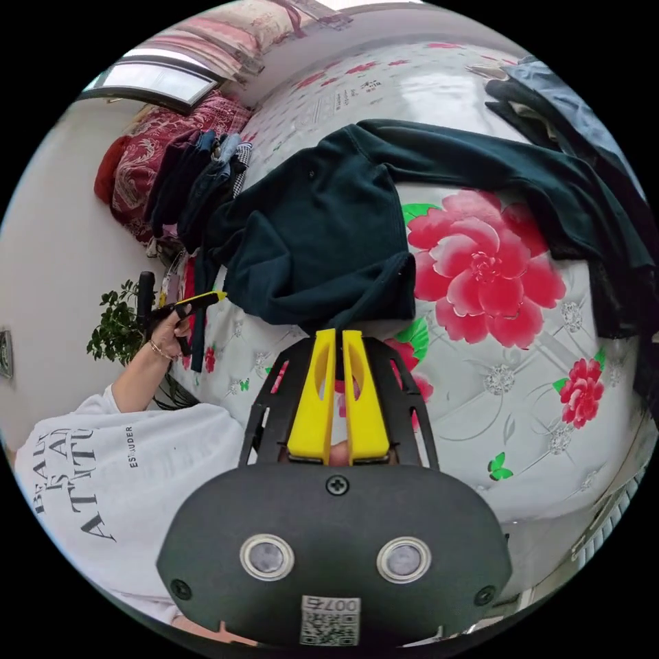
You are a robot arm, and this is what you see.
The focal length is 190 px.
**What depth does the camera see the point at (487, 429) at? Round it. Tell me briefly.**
Roughly 19 cm from the viewpoint.

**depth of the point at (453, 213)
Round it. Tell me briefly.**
Estimated at 23 cm.

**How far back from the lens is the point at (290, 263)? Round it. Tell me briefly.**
It's 40 cm away.

